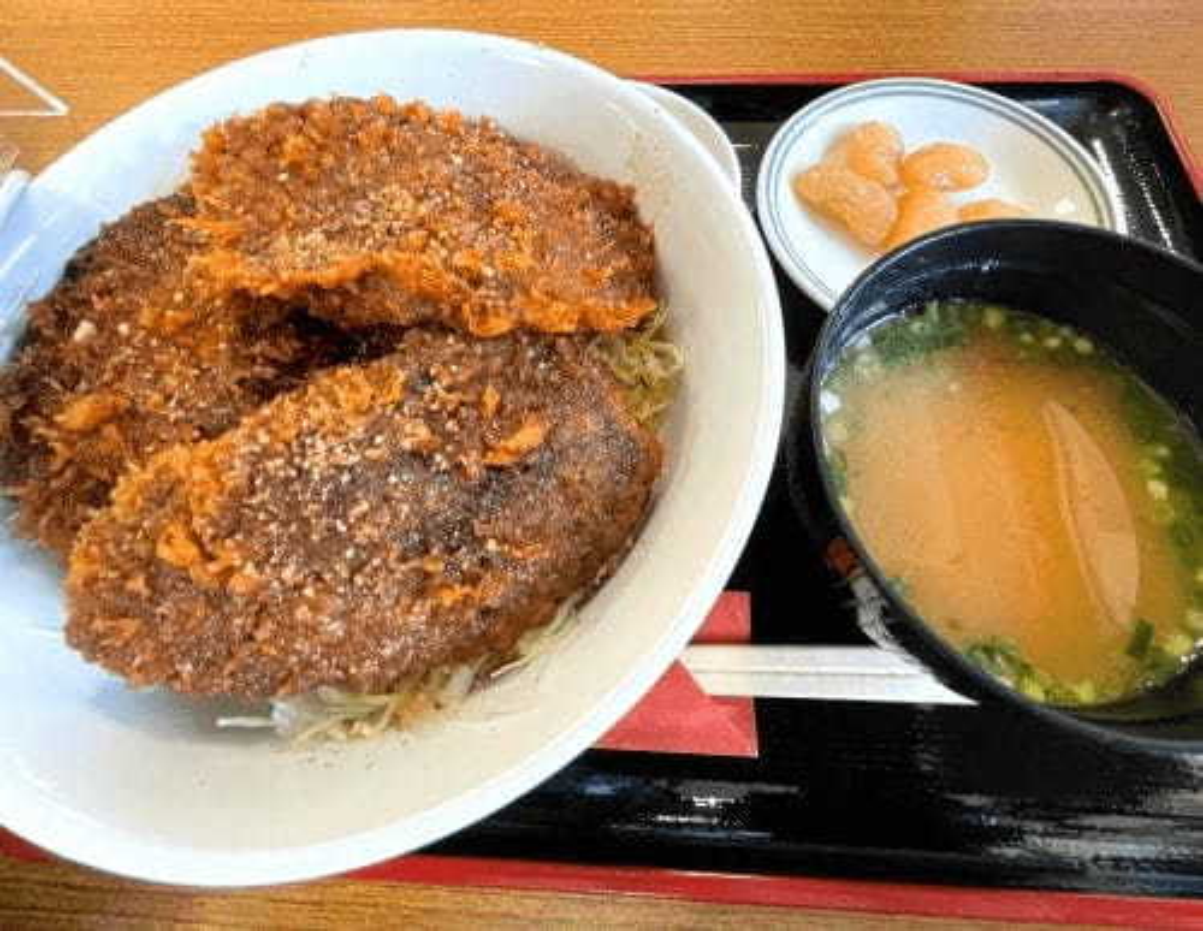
Prompt: dist the white plate located at (x=925, y=121) to the katsu cutlet located at (x=366, y=525)?
Response: 9.4 in

Prompt: What's the distance from my viewpoint to the white plate located at (x=925, y=121)?
Response: 15.1 in

Prompt: For this image, is the katsu cutlet located at (x=366, y=525) less than 15 in away from the camera?
Response: yes

Prompt: Give the depth of the yellow pickled radish located at (x=848, y=200) relative to the camera.
Response: 14.1 in

Prompt: Report the depth value at the spot at (x=513, y=232).
Response: 10.5 in

Prompt: What's the straight distance from the spot at (x=978, y=503) over to the yellow pickled radish located at (x=848, y=200)?
Response: 4.7 in

Prompt: Quick one: depth of the spot at (x=1182, y=318)?
Response: 11.0 in

Prompt: Estimate the distance that separates the spot at (x=513, y=232) and the spot at (x=1182, y=318).
Response: 6.1 in

